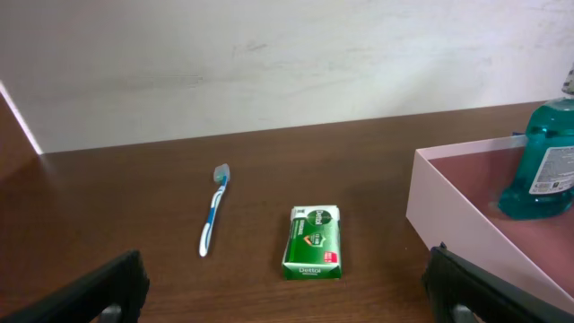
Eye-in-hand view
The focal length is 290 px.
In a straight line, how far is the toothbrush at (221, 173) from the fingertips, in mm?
386
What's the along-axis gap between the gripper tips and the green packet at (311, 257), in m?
0.141
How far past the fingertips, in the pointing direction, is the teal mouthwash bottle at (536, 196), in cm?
18.6
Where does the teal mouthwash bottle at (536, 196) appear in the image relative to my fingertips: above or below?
Above
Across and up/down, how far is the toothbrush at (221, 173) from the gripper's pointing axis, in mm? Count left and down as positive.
[106, 149]
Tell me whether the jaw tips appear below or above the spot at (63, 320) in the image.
Above
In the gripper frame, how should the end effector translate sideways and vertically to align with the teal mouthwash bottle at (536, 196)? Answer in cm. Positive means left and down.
[-26.2, 9.4]
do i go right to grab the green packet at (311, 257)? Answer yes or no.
Yes
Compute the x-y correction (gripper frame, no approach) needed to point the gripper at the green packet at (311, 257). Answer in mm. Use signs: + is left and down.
[-23, 133]
